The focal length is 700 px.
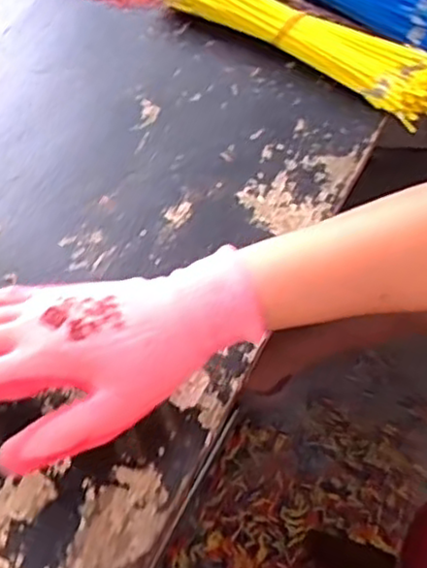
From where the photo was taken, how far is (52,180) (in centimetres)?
49.9

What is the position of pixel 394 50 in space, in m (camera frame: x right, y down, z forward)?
(0.146, -0.188, 0.563)

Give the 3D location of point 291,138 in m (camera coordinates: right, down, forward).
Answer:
(0.060, -0.113, 0.541)

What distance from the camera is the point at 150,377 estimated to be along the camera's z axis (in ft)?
1.176

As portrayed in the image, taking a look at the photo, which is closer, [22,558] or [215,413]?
[22,558]

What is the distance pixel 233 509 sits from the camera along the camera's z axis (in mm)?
942

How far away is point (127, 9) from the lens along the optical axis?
603 millimetres

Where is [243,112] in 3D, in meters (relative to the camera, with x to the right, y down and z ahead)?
(0.024, -0.136, 0.551)

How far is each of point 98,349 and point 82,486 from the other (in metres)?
0.089

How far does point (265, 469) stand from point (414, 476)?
7.88 inches

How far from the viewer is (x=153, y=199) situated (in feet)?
1.637

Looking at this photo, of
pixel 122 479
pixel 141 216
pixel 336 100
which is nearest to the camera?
pixel 122 479

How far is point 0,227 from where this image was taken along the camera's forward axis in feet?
1.559

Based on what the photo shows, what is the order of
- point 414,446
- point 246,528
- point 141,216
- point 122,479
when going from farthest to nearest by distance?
point 414,446 → point 246,528 → point 141,216 → point 122,479

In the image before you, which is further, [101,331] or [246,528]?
[246,528]

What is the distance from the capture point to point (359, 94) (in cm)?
56.9

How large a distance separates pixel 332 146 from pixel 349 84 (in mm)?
68

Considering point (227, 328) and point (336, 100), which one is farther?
point (336, 100)

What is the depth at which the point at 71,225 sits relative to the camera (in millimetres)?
480

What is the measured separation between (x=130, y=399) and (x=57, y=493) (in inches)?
3.01

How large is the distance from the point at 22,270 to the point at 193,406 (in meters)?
0.143

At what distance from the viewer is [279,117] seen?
55.5cm

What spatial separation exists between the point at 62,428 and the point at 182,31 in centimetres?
37.8
